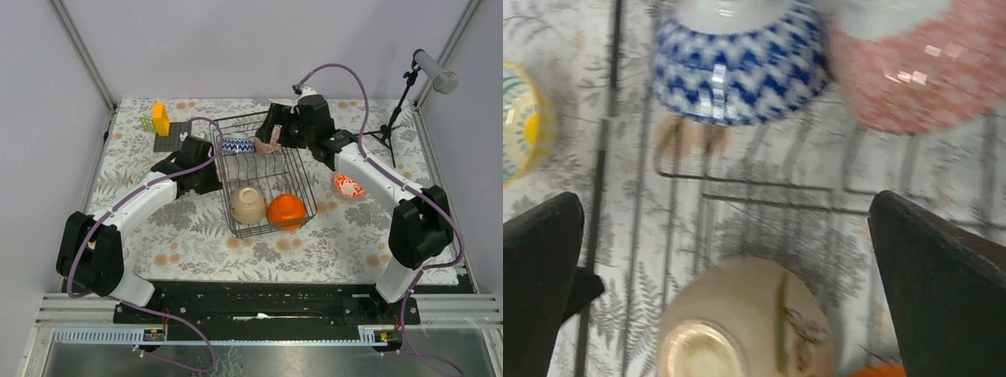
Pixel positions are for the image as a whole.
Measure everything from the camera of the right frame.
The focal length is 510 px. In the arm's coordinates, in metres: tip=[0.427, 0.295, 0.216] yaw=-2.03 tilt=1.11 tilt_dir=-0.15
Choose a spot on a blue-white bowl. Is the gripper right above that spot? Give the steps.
Blue-white bowl: at (742, 55)
Spot straight below the gripper: (900, 209)
Gap right in the picture ≈ -0.048 m
Gap up in the picture ≈ 0.079 m
Picture right, in the arm's axes = (cos(yaw), sin(yaw)) = (cos(-2.03), sin(-2.03)) = (-0.443, -0.896)
Picture up, in the arm's axes = (-sin(yaw), cos(yaw)) = (0.896, -0.443)
Move = gap right × picture right + gap up × picture up = -0.048 × (-0.443, -0.896) + 0.079 × (0.896, -0.443) = (0.092, 0.008) m
New position = tip + move = (0.427, 0.295) + (0.092, 0.008) = (0.519, 0.303) m
Distance to move = √(0.092² + 0.008²) = 0.092 m
Lined up (within 0.02 m)? 0.092 ≥ 0.02, so no
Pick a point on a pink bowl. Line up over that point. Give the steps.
Pink bowl: at (941, 30)
Spot straight below the gripper: (900, 209)
Gap right in the picture ≈ 0.047 m
Gap up in the picture ≈ 0.076 m
Picture right, in the arm's axes = (cos(yaw), sin(yaw)) = (cos(-2.03), sin(-2.03)) = (-0.443, -0.896)
Picture up, in the arm's axes = (-sin(yaw), cos(yaw)) = (0.896, -0.443)
Move = gap right × picture right + gap up × picture up = 0.047 × (-0.443, -0.896) + 0.076 × (0.896, -0.443) = (0.047, -0.076) m
New position = tip + move = (0.427, 0.295) + (0.047, -0.076) = (0.474, 0.219) m
Distance to move = √(0.047² + (-0.076)²) = 0.089 m
Lined up to begin with (within 0.02 m)? 0.089 ≥ 0.02, so no
